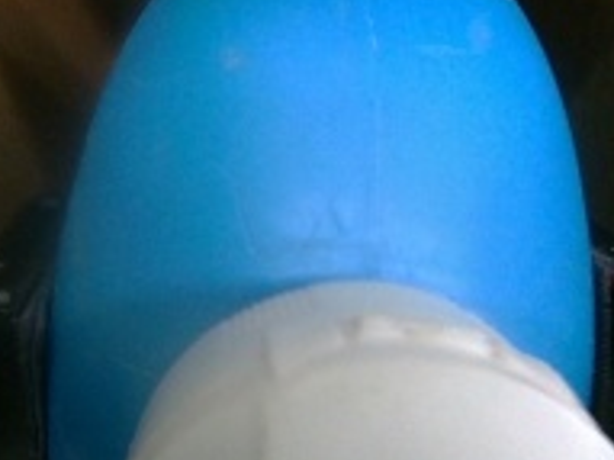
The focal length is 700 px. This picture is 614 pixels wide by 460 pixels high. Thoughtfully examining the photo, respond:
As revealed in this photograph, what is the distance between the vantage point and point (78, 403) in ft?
0.242

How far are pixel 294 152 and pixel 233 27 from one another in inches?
0.60

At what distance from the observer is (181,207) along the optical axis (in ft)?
0.225

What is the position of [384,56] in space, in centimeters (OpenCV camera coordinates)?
(0.8, -1.8, 7.1)

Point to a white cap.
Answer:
(384, 445)

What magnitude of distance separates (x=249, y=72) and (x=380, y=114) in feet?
0.045

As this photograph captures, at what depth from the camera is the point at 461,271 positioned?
0.235 feet

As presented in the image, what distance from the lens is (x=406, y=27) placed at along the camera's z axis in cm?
7.3

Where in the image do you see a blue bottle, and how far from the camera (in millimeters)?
(329, 139), 69 millimeters

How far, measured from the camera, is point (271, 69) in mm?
69

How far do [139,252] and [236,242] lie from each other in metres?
0.010

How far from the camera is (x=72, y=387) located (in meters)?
0.074

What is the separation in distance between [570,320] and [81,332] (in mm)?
51

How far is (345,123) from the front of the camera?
0.069m

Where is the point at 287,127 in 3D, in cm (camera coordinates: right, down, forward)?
(-0.2, -1.0, 6.8)

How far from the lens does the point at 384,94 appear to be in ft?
0.230
